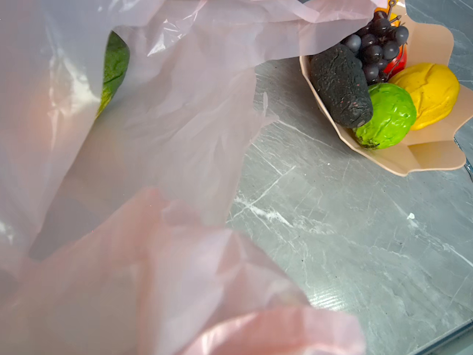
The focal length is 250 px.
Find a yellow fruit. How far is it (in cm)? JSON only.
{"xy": [430, 82], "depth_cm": 28.0}
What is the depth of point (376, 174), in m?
0.318
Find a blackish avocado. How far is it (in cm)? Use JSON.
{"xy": [337, 76], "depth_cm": 25.3}
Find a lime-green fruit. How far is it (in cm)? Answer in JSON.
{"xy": [386, 129], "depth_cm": 25.9}
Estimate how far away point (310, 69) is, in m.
0.277
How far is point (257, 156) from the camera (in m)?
0.275
